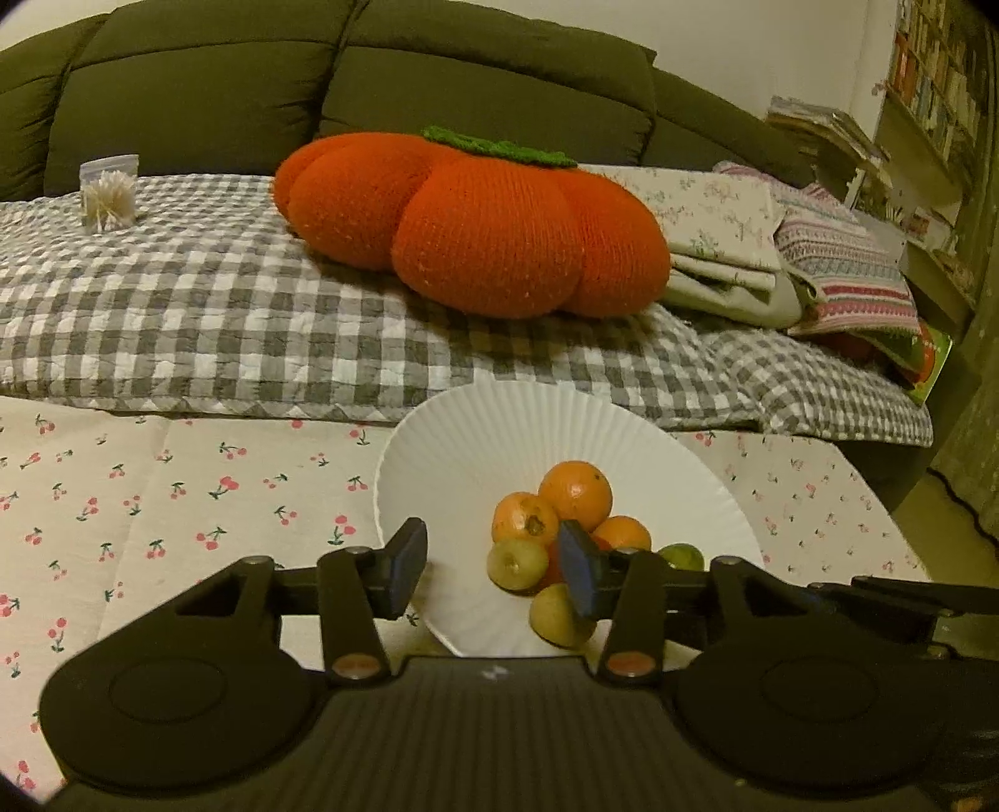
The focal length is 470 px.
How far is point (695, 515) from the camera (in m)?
0.26
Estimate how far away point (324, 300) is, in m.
0.29
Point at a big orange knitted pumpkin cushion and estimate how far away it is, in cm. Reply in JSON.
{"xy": [487, 219], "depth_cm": 27.2}
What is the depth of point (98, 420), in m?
0.22
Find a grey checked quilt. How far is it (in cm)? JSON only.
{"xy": [188, 300], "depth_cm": 25.5}
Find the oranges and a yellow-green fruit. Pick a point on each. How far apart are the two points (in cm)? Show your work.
Oranges: at (575, 494), depth ~ 23.5 cm
Yellow-green fruit: at (517, 564), depth ~ 19.2 cm
Offset across the image ~ 3.9 cm
Depth offset = 23.5 - 19.2 = 4.3 cm
Distance = sqrt(offset across the image**2 + depth offset**2) = sqrt(3.9**2 + 4.3**2) = 5.8 cm
